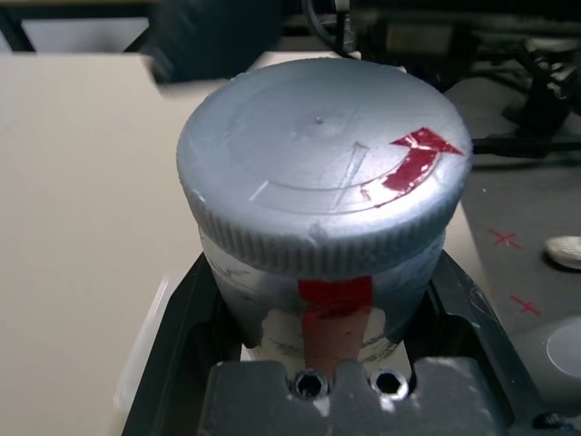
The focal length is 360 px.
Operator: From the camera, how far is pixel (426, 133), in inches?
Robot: ~2.9 in
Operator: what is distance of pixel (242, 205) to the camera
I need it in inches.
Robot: ~2.6 in
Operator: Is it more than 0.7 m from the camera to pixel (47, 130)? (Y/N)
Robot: N
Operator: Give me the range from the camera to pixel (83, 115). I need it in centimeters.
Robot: ~48.3 cm
